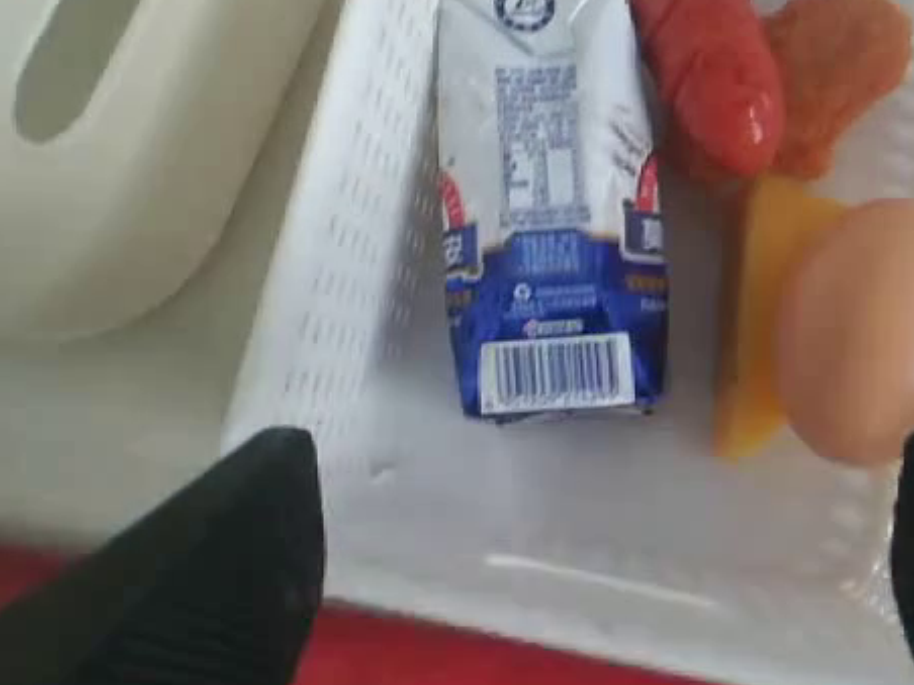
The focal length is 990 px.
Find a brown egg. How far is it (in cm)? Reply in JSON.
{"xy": [884, 308], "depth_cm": 19.3}
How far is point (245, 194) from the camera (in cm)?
26.8
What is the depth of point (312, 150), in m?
0.180
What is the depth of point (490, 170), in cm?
22.1
